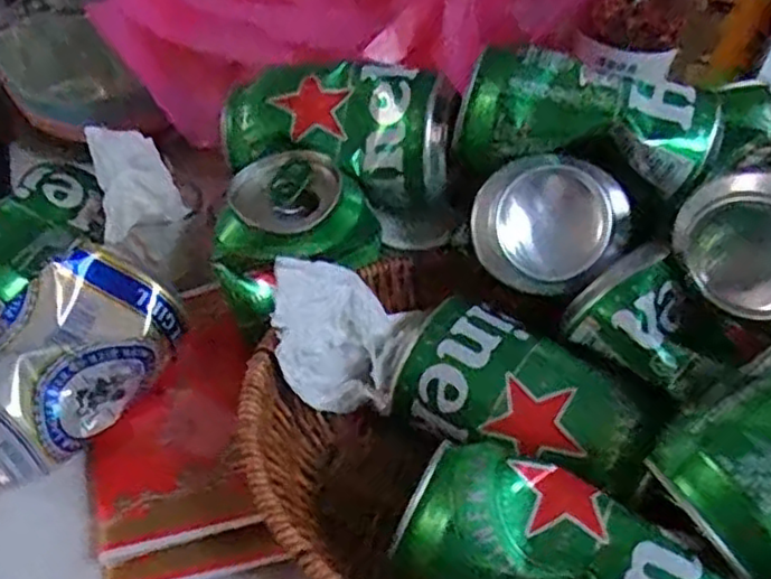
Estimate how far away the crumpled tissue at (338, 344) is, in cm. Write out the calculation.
Edges: (329, 262), (329, 412)
True size ≈ 6.6 cm
Apparent size = 412 − 262 = 150 px
Focal length ≈ 760 px
Depth = focal length × true size ÷ apparent size = 760 × 6.6 ÷ 150 = 33.4 cm
